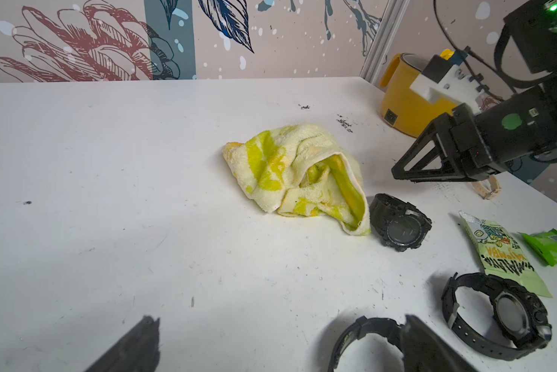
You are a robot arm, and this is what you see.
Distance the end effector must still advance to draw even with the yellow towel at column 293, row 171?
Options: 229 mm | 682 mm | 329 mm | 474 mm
229 mm
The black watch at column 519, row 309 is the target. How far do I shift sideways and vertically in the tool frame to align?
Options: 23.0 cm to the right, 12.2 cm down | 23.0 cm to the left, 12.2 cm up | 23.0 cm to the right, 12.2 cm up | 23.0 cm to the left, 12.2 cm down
23.0 cm to the right, 12.2 cm down
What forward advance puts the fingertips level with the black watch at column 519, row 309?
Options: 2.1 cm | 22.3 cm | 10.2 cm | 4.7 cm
10.2 cm
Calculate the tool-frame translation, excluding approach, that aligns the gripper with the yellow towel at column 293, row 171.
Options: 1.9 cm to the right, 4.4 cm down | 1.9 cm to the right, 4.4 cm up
1.9 cm to the right, 4.4 cm down
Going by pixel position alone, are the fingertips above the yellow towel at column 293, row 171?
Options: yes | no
no
